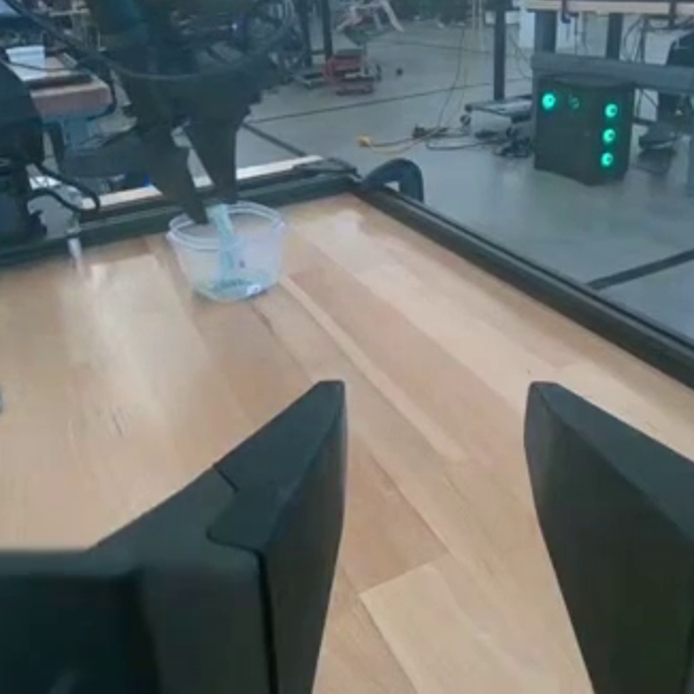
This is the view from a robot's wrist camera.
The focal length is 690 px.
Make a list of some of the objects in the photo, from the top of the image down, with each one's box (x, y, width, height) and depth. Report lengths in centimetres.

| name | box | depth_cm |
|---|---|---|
| black computer tower | [534, 75, 100, 110] | 334.1 |
| clear plastic bowl | [168, 202, 117, 100] | 56.4 |

